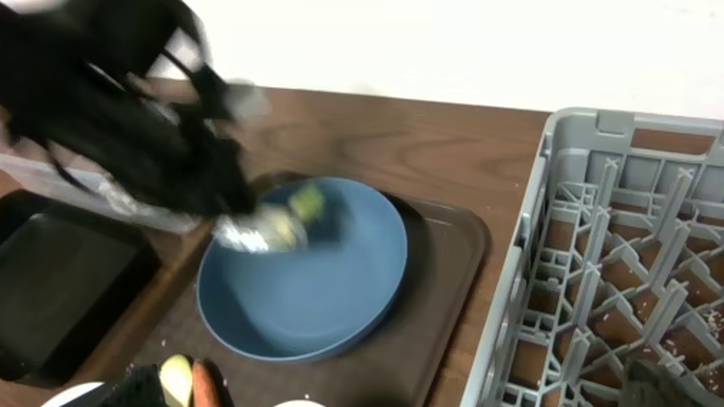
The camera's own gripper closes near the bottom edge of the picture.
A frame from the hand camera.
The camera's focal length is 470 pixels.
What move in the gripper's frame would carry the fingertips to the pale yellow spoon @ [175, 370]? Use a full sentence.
Measured from the fingertips in the gripper's frame, the pale yellow spoon @ [175, 370] lies 19.4 cm to the left, 22.3 cm down and 26.4 cm forward.
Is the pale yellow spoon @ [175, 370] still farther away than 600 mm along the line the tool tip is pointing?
nope
